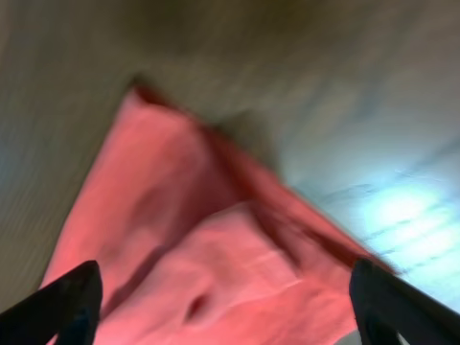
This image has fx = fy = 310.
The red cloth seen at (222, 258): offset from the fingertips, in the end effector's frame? 1 mm to the left, 57 mm down, 80 mm forward
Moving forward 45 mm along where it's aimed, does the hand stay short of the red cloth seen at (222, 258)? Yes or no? yes
